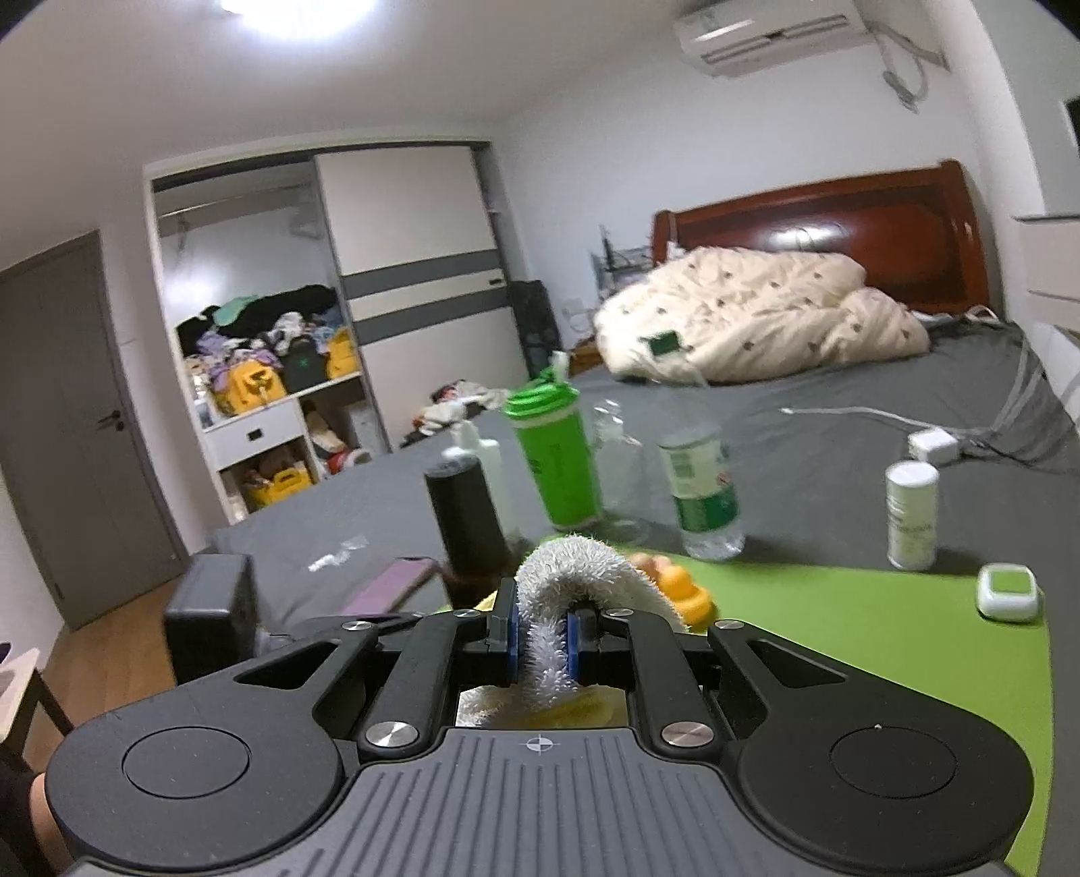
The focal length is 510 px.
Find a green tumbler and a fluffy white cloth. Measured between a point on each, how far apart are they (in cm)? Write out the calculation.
Green tumbler: at (545, 415), depth ≈ 57.6 cm
Fluffy white cloth: at (568, 571), depth ≈ 11.9 cm
Offset in the image plane ≈ 8.3 cm
Depth offset = 57.6 - 11.9 = 45.7 cm
Total distance = √(offset in the image plane² + depth offset²) = √(8.3² + 45.7²) = 46.4 cm
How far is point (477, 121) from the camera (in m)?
2.577
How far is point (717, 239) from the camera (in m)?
2.011
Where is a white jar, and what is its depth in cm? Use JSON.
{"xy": [909, 482], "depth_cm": 32.7}
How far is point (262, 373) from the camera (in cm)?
214.4
